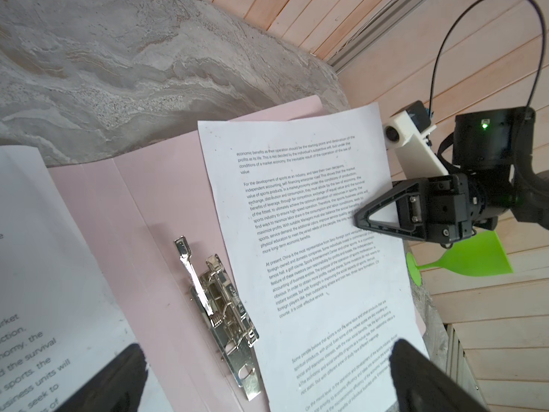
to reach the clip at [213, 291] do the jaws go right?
No.
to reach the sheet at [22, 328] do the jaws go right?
No.
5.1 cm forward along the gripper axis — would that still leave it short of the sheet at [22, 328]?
No.
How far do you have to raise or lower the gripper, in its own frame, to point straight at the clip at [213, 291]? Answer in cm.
5 cm down.
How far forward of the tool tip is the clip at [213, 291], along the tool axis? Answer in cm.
Around 9 cm.
